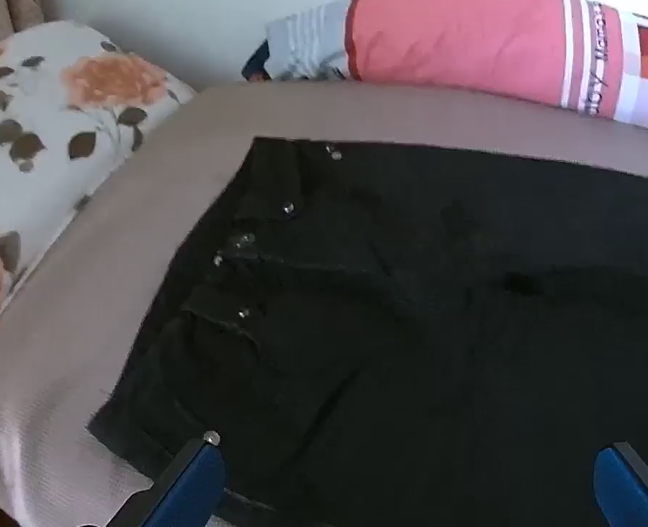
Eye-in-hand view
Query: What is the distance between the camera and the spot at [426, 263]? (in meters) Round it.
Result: ~0.31m
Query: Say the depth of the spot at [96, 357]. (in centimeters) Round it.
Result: ~31cm
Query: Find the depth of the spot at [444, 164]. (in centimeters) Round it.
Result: ~42cm
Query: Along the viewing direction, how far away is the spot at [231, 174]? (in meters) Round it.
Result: ~0.46m
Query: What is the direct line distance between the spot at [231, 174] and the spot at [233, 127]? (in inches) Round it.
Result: ~4in
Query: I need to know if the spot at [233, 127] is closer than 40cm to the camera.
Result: Nope
